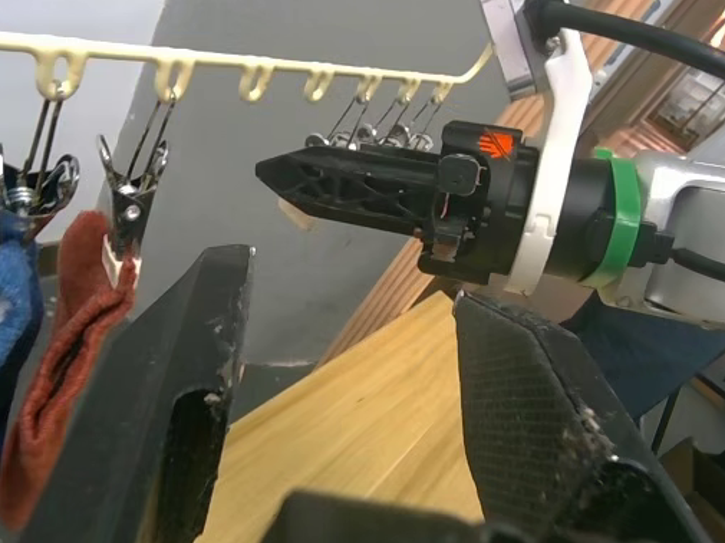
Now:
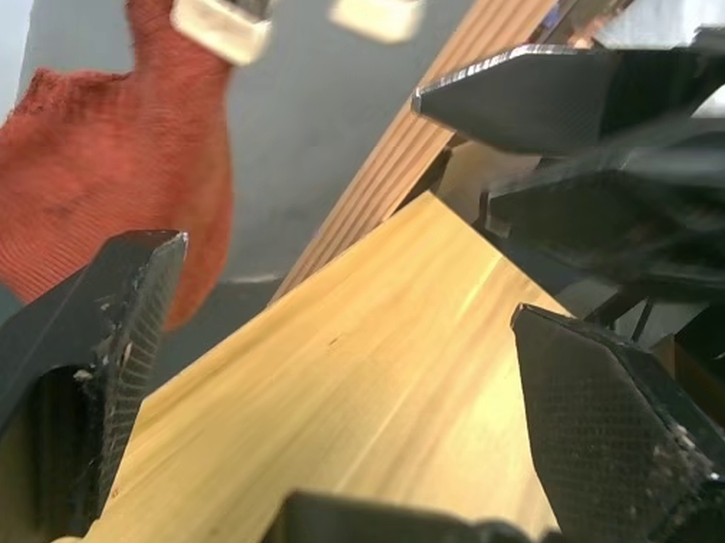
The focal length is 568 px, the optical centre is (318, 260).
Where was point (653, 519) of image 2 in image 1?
on the gripper
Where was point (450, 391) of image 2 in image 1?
[449, 445]
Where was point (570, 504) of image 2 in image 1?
on the gripper
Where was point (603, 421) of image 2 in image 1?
on the gripper
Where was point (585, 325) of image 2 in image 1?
on the gripper
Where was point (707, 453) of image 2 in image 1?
on the gripper
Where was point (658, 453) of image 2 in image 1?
on the gripper
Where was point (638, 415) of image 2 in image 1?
on the gripper
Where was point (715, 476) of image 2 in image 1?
on the gripper
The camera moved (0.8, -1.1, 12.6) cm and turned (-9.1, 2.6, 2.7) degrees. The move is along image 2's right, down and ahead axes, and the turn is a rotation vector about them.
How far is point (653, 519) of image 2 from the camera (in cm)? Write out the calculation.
Match in image 1: it moves with the camera, so can't triangulate
Depth by eye: about 6.7 cm
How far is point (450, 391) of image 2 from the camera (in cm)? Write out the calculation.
Match in image 1: (449, 445)
Lens distortion: small
With the camera's turn undone = (449, 445) rotated by (9.1, -2.6, -2.7) degrees = (424, 343)
Shift in y = 343 - 391 = -48 px
Pixels from centre = 343 - 260 = 83 px
Depth = (focal length * move down - pixels from centre * move ahead) / shift = (568 * (-1.1) - 83 * 12.6) / (-48) = (-624.8 - 1045.8) / (-48) = -1670.6 / (-48) = 34.8 cm
